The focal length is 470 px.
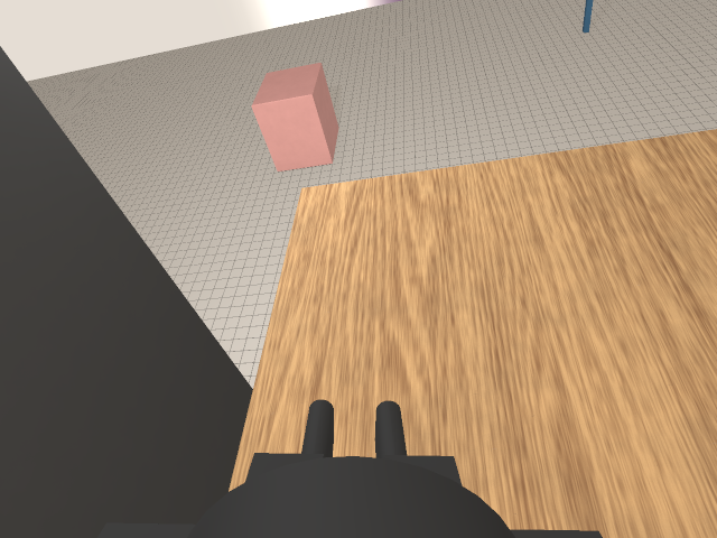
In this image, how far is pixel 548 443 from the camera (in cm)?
39.7

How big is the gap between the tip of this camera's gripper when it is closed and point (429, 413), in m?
0.296

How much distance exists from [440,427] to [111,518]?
23.48 inches

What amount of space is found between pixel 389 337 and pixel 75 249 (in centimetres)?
51.5

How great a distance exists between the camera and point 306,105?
2294mm

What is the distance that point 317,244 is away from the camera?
0.639m

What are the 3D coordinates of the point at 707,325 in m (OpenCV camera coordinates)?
(0.328, 0.053, 0.439)

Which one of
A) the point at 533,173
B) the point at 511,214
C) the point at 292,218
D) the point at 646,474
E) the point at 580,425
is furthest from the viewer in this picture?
the point at 292,218

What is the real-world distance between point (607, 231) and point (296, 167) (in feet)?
7.129

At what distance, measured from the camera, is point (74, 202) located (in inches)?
28.16

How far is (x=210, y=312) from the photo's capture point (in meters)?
1.945

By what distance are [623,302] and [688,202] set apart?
178 mm

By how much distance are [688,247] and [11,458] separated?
0.829m

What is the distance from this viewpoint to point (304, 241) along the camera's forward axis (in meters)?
0.650

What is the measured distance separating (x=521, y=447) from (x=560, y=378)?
0.079m

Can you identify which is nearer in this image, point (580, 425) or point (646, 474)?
point (646, 474)

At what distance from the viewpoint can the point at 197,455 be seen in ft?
3.177

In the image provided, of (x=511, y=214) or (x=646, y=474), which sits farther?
(x=511, y=214)

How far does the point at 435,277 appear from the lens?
1.814 feet

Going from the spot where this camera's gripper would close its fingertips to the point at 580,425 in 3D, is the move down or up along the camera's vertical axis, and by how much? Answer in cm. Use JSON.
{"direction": "down", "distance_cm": 8.1}

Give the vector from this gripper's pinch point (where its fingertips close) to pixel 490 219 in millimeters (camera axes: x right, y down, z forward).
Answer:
(171, -117, 440)

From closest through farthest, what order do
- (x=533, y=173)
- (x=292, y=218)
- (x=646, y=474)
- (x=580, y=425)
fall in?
(x=646, y=474) < (x=580, y=425) < (x=533, y=173) < (x=292, y=218)

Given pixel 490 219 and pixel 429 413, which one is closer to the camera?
pixel 429 413

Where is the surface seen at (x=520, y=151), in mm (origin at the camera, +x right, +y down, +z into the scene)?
(778, -563, 2247)

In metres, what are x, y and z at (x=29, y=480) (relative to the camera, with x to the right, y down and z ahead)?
(-0.420, 0.270, 0.597)

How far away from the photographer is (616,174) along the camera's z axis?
609 mm

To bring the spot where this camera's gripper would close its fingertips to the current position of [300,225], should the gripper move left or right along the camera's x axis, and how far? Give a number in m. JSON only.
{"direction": "left", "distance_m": 0.082}
